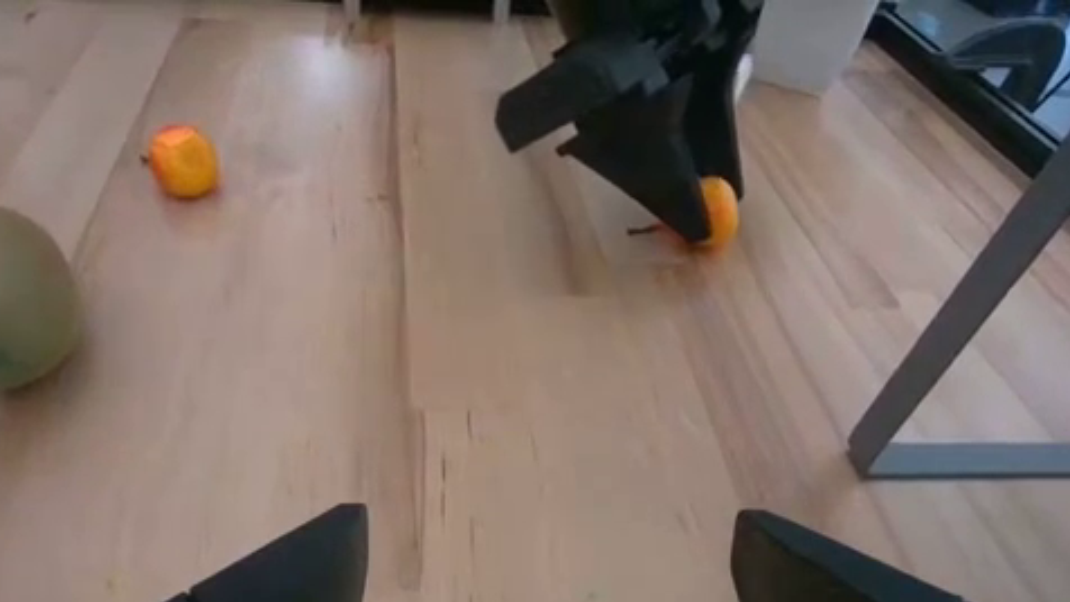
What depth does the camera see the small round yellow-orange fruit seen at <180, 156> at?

Measured from the camera, the small round yellow-orange fruit seen at <180, 156> is 12.9 inches away.

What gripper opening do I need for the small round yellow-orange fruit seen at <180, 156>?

To grasp the small round yellow-orange fruit seen at <180, 156>, the gripper must open about 1.1 inches.

